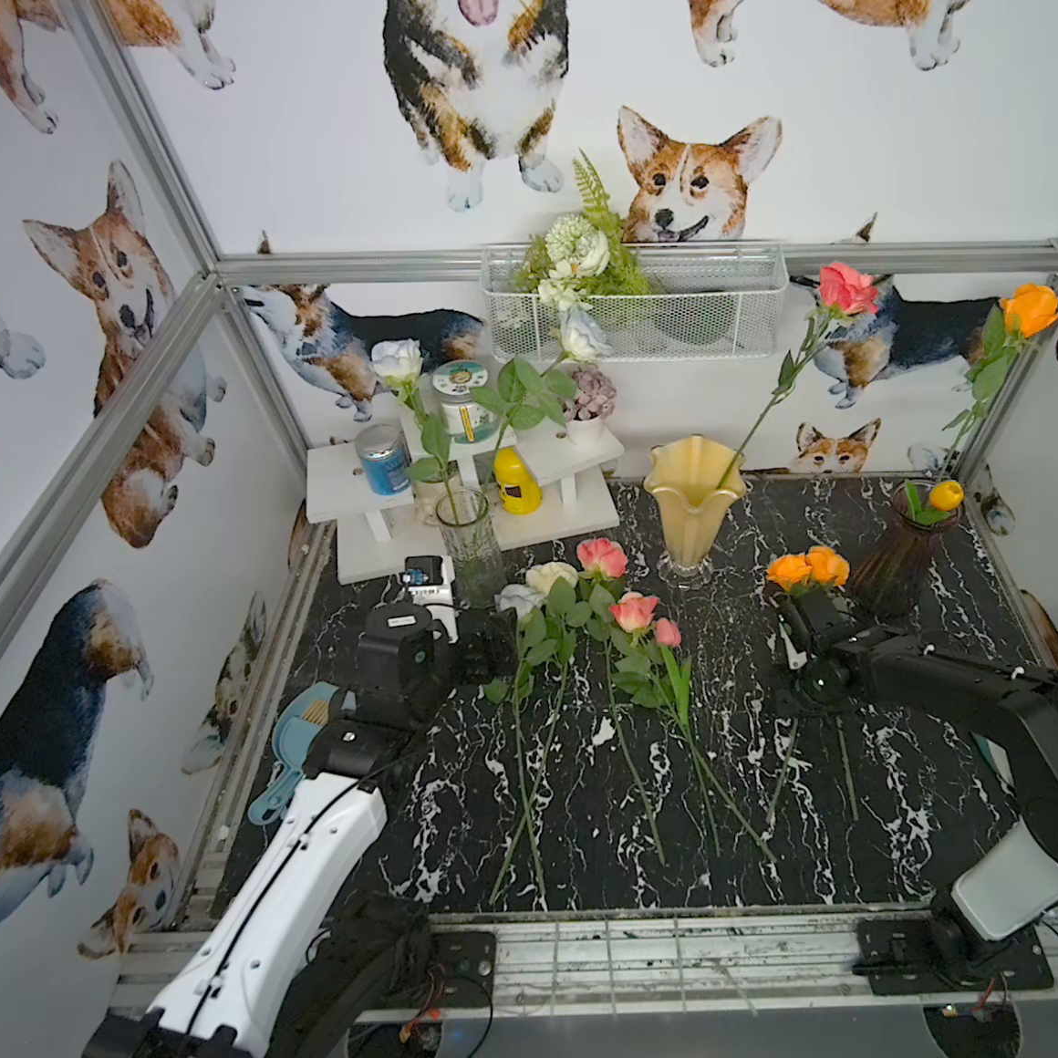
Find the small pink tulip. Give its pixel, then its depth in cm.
(669, 635), 99.5 cm
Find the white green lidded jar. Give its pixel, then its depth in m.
(465, 420), 0.935 m
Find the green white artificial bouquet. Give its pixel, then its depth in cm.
(586, 259), 79.0 cm
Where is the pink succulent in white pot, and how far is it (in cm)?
(584, 416), 100.7 cm
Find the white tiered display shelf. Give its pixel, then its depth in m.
(377, 532), 1.124 m
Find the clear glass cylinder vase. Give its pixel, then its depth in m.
(470, 539), 0.989 m
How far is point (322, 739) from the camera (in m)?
0.57
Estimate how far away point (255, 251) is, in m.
0.93
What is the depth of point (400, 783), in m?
0.56
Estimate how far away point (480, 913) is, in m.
0.79
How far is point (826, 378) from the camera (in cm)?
113.0
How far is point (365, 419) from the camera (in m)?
1.17
